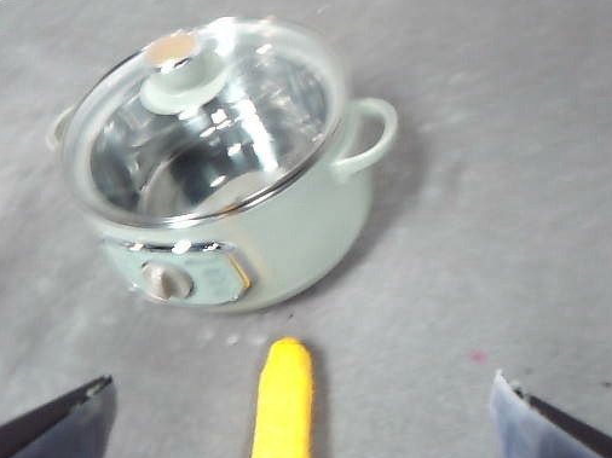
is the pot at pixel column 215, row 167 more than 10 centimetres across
Yes.
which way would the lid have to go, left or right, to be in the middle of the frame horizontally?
right
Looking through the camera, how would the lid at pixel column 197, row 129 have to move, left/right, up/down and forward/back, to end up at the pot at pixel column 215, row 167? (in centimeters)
1.2 to the right, then 3.0 down, then 2.9 forward
